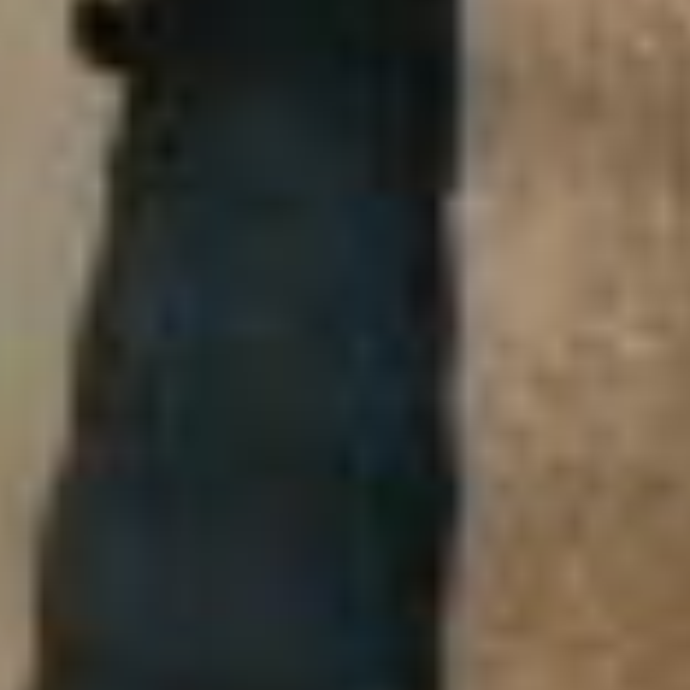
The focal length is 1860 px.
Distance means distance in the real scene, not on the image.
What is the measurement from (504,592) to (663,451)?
0.03 meters

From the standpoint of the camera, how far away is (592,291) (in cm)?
31.3

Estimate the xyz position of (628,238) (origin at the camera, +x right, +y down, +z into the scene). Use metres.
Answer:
(0.048, -0.018, 0.316)

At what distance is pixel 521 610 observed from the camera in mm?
292

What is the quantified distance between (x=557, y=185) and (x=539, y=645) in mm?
82

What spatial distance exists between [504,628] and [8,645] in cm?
13.2

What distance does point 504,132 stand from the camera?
0.33m

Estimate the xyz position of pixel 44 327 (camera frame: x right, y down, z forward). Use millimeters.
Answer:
(-29, -2, 184)

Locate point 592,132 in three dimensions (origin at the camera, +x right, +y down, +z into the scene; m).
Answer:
(0.044, -0.038, 0.326)

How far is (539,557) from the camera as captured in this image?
295 mm

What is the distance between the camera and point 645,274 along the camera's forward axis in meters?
0.31

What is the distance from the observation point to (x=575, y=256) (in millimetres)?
317

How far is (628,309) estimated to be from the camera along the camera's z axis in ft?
1.02

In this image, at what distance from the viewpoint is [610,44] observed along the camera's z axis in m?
0.33

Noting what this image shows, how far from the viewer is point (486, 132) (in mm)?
330
